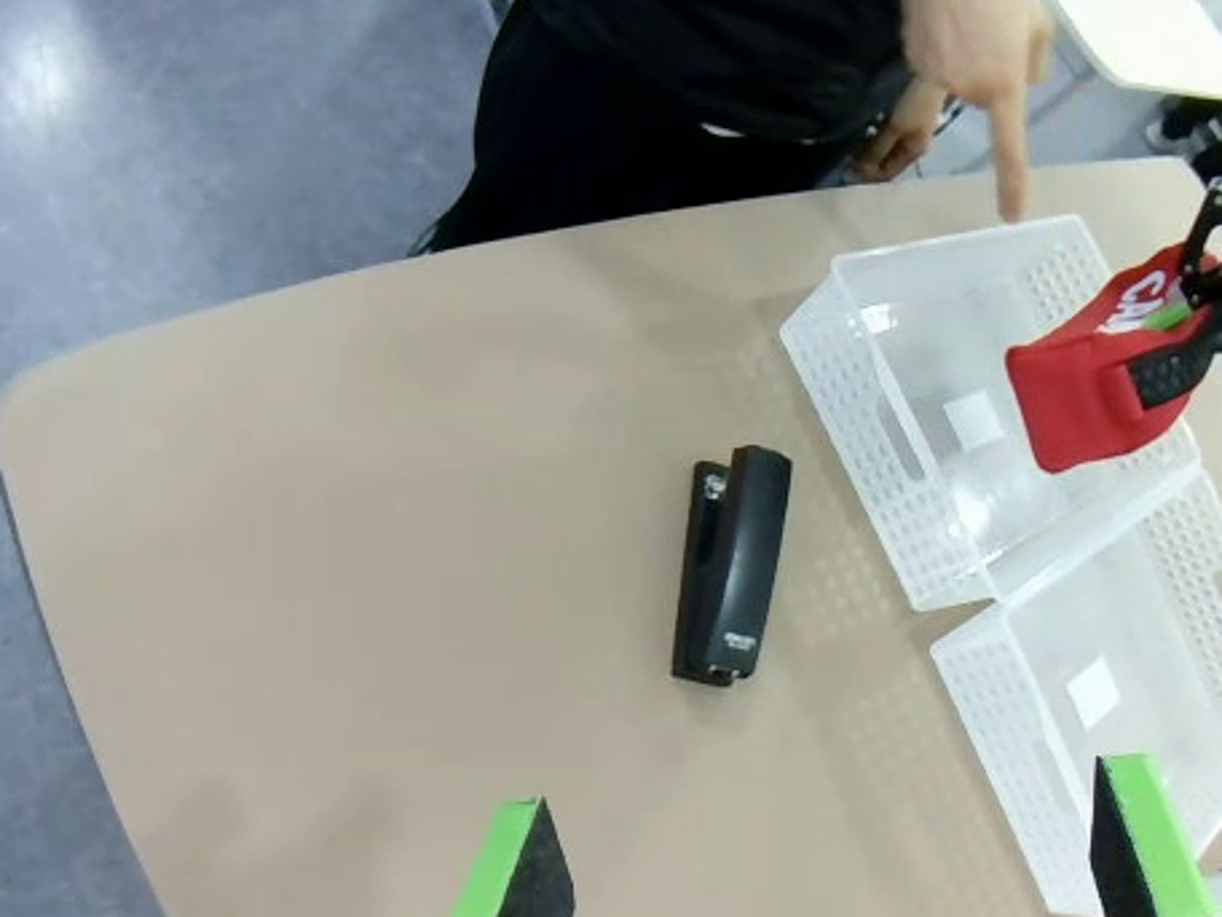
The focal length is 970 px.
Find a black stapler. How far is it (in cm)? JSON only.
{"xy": [738, 510], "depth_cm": 46.9}
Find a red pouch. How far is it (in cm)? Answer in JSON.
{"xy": [1083, 411], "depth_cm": 48.7}
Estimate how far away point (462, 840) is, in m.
0.40
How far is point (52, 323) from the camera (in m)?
1.13
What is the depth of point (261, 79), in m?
1.40
